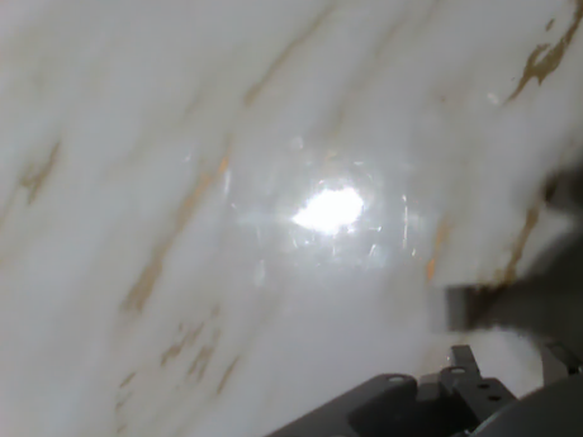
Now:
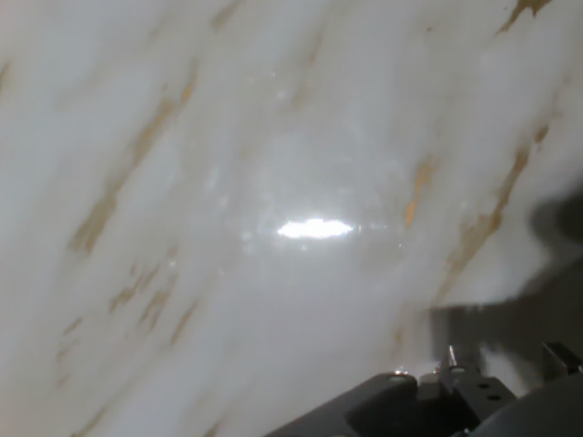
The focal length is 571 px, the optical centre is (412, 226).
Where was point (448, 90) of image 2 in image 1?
[462, 155]
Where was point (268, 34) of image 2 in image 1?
[295, 109]
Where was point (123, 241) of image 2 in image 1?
[170, 301]
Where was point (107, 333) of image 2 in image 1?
[158, 385]
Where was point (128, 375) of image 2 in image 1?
[179, 422]
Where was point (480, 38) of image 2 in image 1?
[491, 106]
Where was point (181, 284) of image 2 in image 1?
[224, 339]
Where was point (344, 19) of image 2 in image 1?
[364, 93]
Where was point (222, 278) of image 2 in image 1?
[260, 332]
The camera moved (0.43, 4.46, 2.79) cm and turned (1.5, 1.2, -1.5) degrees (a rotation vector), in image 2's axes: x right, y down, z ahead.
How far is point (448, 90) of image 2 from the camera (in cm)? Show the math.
Match in image 1: (462, 155)
Lens distortion: small
Corrected for the turn = (462, 155) rotated by (-1.5, -1.2, 1.5) degrees = (451, 171)
Shift in y = 171 − 90 = 81 px
Pixels from centre = 171 − 226 = -55 px
Depth = (focal length × move down − pixels from centre × move ahead) / shift = (571 × 4.46 − (-55) × 2.79) / 81 = (2546.66 − (-153.45)) / 81 = 2700.11 / 81 = 33.3 cm
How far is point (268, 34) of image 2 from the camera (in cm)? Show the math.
Match in image 1: (295, 109)
Lens distortion: small
Corrected for the turn = (295, 109) rotated by (-1.5, -1.2, 1.5) degrees = (286, 121)
Shift in y = 121 − 34 = 87 px
Pixels from centre = 121 − 226 = -105 px
Depth = (focal length × move down − pixels from centre × move ahead) / shift = (571 × 4.46 − (-105) × 2.79) / 87 = (2546.66 − (-292.95)) / 87 = 2839.61 / 87 = 32.6 cm
